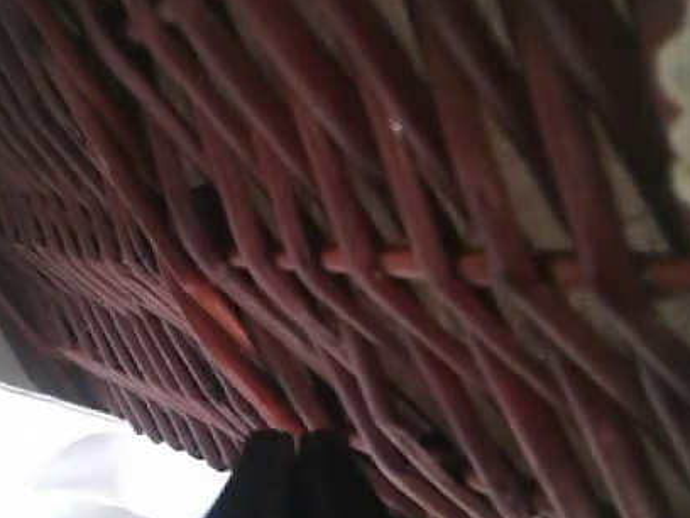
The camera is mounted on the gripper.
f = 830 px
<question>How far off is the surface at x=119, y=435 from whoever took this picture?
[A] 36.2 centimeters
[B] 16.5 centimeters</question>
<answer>A</answer>
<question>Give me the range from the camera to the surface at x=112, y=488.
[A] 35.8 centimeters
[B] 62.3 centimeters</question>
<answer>A</answer>
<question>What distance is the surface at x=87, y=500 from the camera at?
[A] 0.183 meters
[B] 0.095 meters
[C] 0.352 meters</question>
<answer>C</answer>
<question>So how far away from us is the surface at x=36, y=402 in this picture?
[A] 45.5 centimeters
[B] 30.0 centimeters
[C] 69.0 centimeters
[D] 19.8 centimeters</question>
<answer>B</answer>
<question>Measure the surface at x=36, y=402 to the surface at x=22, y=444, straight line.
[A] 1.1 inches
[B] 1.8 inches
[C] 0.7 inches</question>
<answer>B</answer>
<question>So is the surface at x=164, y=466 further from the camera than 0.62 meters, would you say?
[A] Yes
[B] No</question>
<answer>B</answer>
